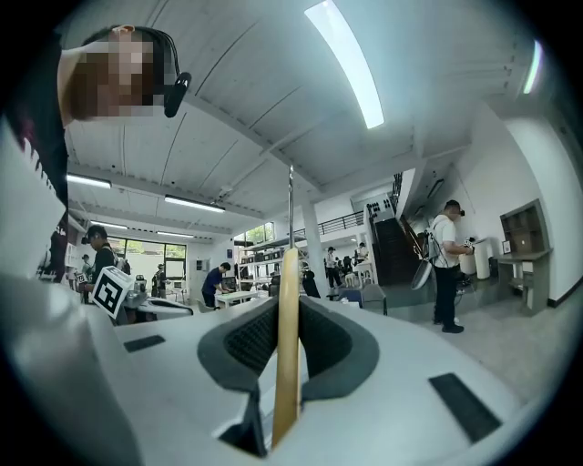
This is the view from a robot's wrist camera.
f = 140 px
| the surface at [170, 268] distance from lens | 437.6cm |
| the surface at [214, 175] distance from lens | 209.5cm |
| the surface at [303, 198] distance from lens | 308.3cm |
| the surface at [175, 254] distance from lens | 461.6cm |
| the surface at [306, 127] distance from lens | 132.2cm |
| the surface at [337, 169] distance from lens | 235.1cm |
